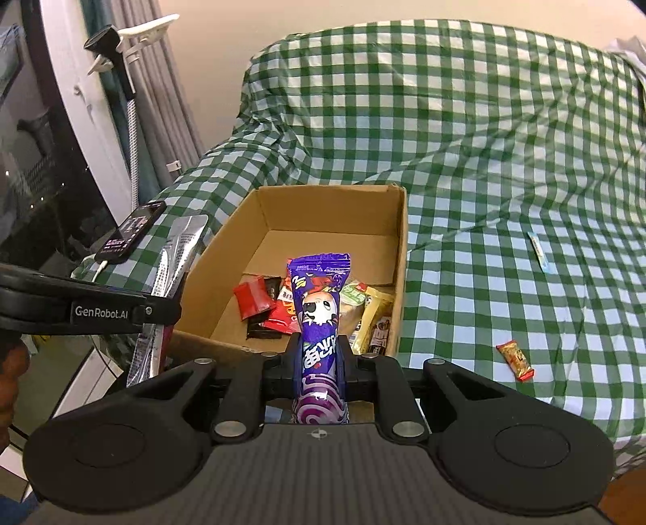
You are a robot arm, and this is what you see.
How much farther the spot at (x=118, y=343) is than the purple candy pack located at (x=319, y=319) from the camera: two hundred forty-six millimetres.
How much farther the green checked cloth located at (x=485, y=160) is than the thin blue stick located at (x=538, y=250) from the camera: one hundred six millimetres.
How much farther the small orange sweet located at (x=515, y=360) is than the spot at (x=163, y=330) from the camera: one hundred thirty-six millimetres.
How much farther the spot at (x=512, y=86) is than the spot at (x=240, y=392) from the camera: four hundred forty-one millimetres.
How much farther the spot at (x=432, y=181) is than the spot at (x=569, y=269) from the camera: one hundred ninety millimetres.
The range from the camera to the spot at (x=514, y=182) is five hundred sixty-two millimetres.
